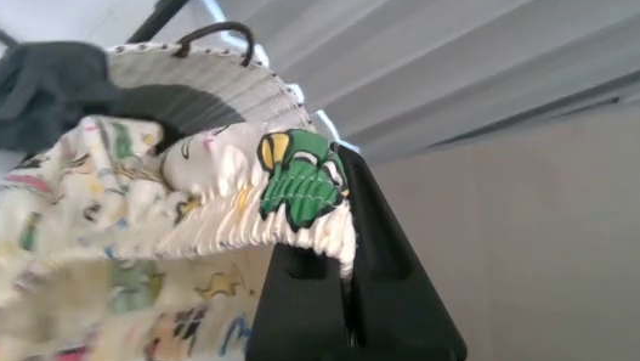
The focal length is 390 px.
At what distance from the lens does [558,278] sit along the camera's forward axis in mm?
943

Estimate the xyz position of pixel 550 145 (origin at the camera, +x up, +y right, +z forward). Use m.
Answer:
(0.099, 0.643, 1.119)

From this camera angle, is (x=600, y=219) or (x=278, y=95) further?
(x=600, y=219)

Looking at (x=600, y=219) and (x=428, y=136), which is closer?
(x=600, y=219)

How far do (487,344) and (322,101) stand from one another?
0.954m

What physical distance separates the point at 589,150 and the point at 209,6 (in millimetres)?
1200

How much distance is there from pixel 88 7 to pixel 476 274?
1220mm

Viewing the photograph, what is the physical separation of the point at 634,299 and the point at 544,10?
2.478 feet

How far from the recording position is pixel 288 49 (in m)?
1.335

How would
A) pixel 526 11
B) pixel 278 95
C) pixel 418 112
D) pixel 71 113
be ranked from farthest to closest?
pixel 418 112, pixel 526 11, pixel 278 95, pixel 71 113

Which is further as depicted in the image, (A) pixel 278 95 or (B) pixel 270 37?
(B) pixel 270 37

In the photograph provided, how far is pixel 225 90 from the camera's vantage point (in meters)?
0.740

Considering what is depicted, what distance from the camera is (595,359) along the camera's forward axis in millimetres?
833

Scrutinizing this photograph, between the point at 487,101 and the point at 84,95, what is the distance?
4.236 feet

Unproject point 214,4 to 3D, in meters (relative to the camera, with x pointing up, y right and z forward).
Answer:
(0.586, -0.352, 1.255)

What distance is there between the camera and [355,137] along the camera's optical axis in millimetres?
1661

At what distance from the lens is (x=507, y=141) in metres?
1.199

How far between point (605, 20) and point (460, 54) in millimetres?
373

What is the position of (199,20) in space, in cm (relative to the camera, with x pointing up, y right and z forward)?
(52.0, -39.1, 122.5)

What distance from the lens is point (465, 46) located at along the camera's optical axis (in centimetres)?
120.7

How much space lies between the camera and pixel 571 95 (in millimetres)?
1290

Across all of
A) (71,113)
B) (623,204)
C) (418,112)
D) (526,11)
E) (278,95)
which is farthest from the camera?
(418,112)

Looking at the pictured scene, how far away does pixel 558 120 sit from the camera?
3.807ft
